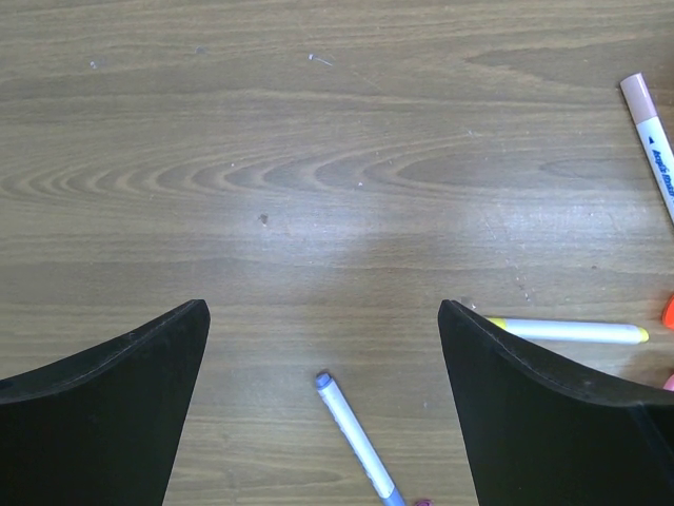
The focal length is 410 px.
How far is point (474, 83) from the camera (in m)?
0.278
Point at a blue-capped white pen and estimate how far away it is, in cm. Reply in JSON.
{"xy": [331, 394], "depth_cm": 28.0}
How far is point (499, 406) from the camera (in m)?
0.095
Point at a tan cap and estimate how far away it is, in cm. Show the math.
Location: (637, 97)
Edge pixels: (629, 77), (646, 119)
Span in pixels = √((646 - 629)² + (119 - 77)²) = 45 px
Real span ≈ 2.9 cm
Distance from the camera = focal length × real span / span in pixels = 410 × 2.9 / 45 = 26.4 cm
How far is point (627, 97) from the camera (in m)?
0.269
